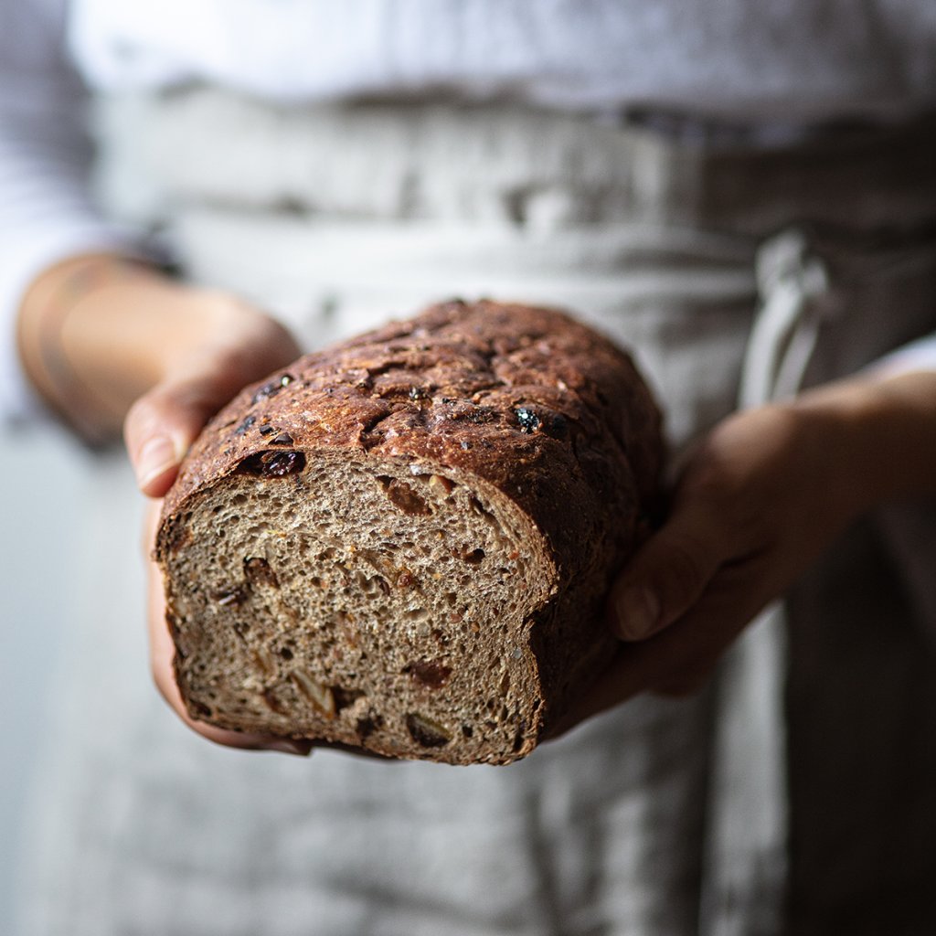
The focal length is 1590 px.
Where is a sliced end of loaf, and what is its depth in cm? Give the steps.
Position in the image: (359, 606)
Edges: (160, 558), (534, 645)
Size in pixels = sqrt((534 - 160)^2 + (645 - 558)^2) = 384 px
Real size: about 10.5 cm
Distance from the camera = focal length * real size / size in pixels = 1590 * 10.5 / 384 = 43.5 cm
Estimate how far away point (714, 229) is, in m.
0.57
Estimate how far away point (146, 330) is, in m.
0.56
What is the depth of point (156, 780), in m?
0.59
